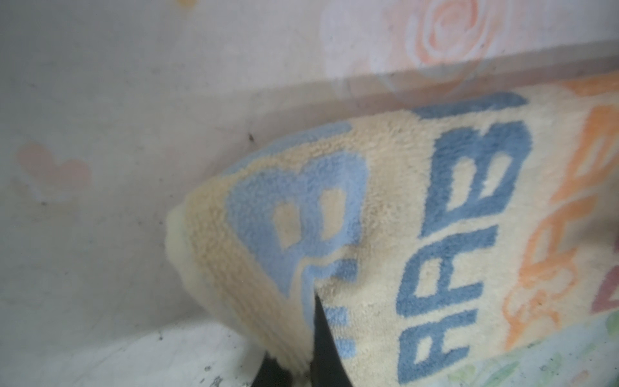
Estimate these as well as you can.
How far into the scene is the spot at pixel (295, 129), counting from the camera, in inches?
3.0 in
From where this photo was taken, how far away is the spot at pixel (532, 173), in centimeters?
8.4 cm
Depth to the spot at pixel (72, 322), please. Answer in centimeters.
7.7 cm
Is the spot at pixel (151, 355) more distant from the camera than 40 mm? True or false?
True
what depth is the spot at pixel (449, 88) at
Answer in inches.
3.4 in
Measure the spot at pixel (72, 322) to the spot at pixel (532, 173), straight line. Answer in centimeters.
17.9 cm
